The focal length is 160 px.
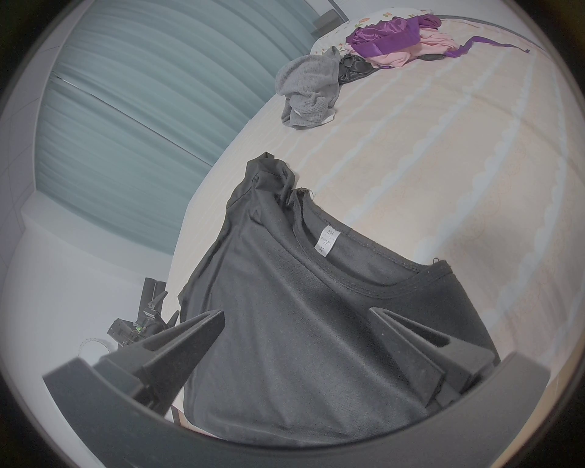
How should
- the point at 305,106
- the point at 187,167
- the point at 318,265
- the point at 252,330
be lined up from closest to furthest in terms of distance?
1. the point at 318,265
2. the point at 252,330
3. the point at 305,106
4. the point at 187,167

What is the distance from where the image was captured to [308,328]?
5.56 inches

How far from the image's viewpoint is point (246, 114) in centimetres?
113.4

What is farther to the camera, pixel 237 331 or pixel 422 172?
pixel 237 331

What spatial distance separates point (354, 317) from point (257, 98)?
5.142 feet

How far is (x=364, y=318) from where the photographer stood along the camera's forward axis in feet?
0.37

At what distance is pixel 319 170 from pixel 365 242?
0.446ft

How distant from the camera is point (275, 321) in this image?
170 millimetres

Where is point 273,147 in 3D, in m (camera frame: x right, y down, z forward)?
(-0.049, -0.231, 0.384)

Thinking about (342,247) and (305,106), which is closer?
(342,247)

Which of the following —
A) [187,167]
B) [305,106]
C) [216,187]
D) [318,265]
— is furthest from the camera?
[187,167]

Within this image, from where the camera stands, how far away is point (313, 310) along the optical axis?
14.4cm

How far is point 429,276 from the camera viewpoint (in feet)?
0.29

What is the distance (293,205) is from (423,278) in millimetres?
183

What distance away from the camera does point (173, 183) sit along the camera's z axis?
137.0cm

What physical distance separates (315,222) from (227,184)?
463mm

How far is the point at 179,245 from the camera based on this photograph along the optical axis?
82.2 centimetres

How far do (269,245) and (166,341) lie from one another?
0.602 feet

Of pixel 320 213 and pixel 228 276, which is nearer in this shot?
pixel 320 213

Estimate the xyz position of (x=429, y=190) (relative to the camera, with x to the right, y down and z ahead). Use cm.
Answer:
(12.9, -4.1, 11.6)

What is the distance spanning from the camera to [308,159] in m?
0.26

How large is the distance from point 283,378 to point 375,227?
18.3 cm

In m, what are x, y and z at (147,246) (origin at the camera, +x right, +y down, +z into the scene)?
(-2.133, 0.176, 1.832)
